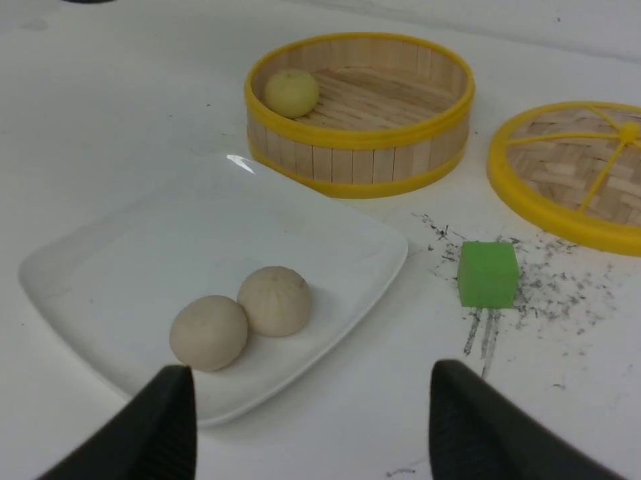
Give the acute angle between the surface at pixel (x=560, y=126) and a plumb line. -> about 76 deg
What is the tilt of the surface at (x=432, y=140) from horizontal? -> about 90 deg
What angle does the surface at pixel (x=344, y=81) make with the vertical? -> about 85 deg
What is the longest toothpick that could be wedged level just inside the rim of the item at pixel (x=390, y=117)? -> about 21.3 centimetres
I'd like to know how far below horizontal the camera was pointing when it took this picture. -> about 40 deg
